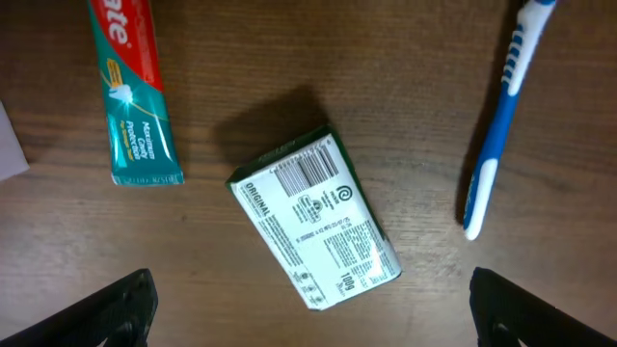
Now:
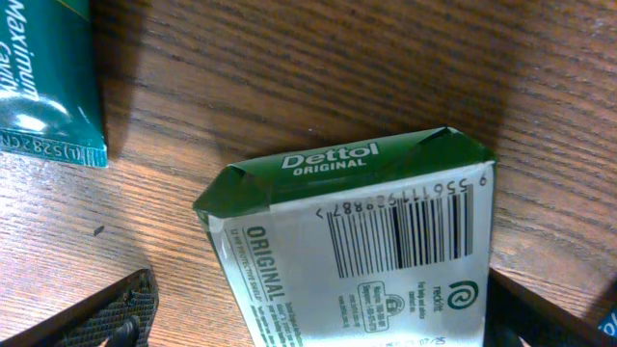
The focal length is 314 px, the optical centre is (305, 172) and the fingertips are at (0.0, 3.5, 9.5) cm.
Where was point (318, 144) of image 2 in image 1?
[274, 147]
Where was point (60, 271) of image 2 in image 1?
[169, 246]
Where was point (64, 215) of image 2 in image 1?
[166, 214]
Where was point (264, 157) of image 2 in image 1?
[252, 160]
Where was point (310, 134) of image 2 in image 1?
[269, 144]
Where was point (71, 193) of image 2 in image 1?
[169, 202]
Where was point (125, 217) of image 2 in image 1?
[195, 208]
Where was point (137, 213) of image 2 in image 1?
[200, 204]
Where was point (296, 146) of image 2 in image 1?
[264, 152]
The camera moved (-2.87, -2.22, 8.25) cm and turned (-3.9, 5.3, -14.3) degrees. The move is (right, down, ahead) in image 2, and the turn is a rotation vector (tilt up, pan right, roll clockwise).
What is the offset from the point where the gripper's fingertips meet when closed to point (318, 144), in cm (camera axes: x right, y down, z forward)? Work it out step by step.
Same point in image 1: (274, 147)
Lens distortion: small
Corrected for the turn = (274, 147) rotated by (3.9, -5.3, 14.3) degrees = (254, 114)
Disparity in x = 254 − 318 = -64 px
Pixels from centre = 254 − 305 = -51 px
Depth = (focal length × move right − pixels from centre × move ahead) ÷ disparity = (314 × (-2.87) − (-51) × 8.25) ÷ (-64) = (-901.18 − (-420.75)) ÷ (-64) = -480.43 ÷ (-64) = 7.5 cm
Right of the camera = (x − centre x) × depth ÷ focal length = (318 − 305) × 7.5 ÷ 314 = 0.3 cm
Down from the camera = (y − centre y) × depth ÷ focal length = (144 − 172) × 7.5 ÷ 314 = -0.7 cm
From the fingertips = (right, down, depth) − fingertips = (0.3, -0.7, 7.5) − (0.0, 3.5, 9.5) = (0.3, -4.2, -2.0) cm
Between the fingers? no
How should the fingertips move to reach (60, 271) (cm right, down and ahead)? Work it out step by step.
Same point in image 1: (169, 246)
Lens distortion: small
Corrected for the turn = (169, 246) rotated by (3.9, -5.3, 14.3) degrees = (123, 186)
Disparity in y = 186 − 271 = -85 px
Pixels from centre = 186 − 172 = 14 px
Depth = (focal length × move down − pixels from centre × move ahead) ÷ disparity = (314 × (-2.22) − 14 × 8.25) ÷ (-85) = (-697.08 − 115.5) ÷ (-85) = -812.58 ÷ (-85) = 9.6 cm
Right of the camera ≈ -7.6 cm
Down from the camera ≈ 3.1 cm
From the fingertips = (right, down, depth) − fingertips = (-7.6, 3.1, 9.6) − (0.0, 3.5, 9.5) = (-7.6, -0.4, 0.1) cm
Between the fingers? no
